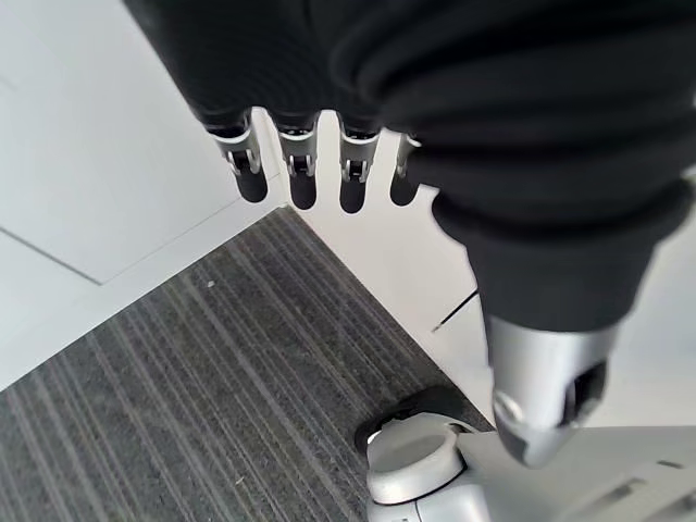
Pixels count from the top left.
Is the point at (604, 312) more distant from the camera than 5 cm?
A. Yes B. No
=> A. Yes
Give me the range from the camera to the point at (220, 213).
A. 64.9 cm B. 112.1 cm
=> A. 64.9 cm
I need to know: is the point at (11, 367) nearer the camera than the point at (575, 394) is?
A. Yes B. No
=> B. No
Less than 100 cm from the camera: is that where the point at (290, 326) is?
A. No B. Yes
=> B. Yes
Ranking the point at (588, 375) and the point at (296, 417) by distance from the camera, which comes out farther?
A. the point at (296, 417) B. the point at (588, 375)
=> A. the point at (296, 417)
